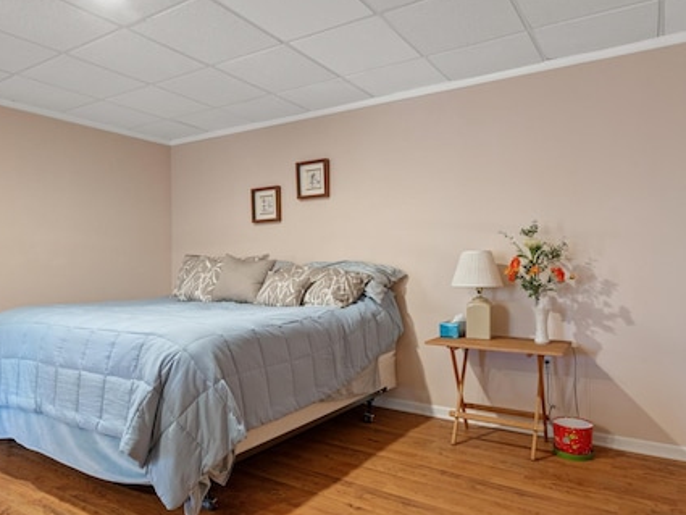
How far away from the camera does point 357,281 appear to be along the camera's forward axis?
3.32 meters

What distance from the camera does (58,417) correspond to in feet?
7.51

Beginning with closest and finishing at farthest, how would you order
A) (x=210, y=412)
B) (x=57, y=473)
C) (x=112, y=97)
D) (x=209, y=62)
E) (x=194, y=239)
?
1. (x=210, y=412)
2. (x=57, y=473)
3. (x=209, y=62)
4. (x=112, y=97)
5. (x=194, y=239)

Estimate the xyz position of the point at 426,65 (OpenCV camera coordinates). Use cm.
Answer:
(52, -119, 313)

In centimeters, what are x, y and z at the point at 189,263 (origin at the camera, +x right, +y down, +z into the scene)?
(-127, 6, 410)

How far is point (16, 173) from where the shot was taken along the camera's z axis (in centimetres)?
376

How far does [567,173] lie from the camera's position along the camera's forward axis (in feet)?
9.91

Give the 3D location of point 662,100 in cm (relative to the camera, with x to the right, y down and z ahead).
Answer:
(174, -85, 276)

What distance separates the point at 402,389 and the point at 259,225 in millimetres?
1879

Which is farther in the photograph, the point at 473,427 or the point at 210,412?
the point at 473,427

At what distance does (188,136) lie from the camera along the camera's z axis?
4.77m

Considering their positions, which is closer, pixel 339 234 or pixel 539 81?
pixel 539 81

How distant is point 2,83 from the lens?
3.34 m

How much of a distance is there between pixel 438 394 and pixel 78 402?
2.26 metres

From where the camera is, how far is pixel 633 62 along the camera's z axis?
112 inches

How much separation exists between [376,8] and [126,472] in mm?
2399

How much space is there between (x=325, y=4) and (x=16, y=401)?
249cm

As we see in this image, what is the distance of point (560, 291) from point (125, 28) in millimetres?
2829

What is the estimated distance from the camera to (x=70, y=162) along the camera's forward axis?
4.11m

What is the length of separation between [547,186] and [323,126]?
1788mm

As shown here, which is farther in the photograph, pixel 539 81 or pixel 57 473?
pixel 539 81

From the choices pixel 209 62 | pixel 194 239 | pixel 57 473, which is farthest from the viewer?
pixel 194 239
